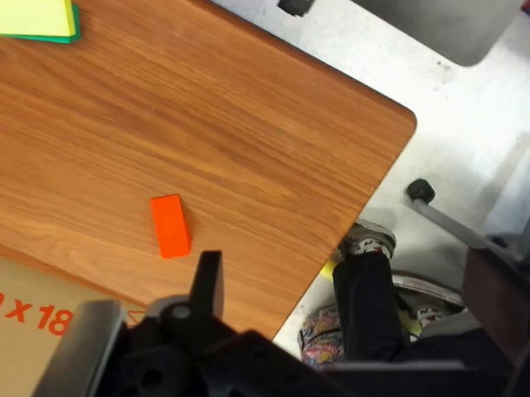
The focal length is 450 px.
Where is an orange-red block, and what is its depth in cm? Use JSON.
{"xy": [171, 228], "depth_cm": 47.7}
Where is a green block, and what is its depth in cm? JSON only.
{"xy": [60, 39], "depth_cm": 36.9}
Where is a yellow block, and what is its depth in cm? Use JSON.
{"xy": [22, 15], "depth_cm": 34.6}
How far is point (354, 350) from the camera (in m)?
1.01
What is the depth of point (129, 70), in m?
0.41
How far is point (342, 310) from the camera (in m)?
1.15
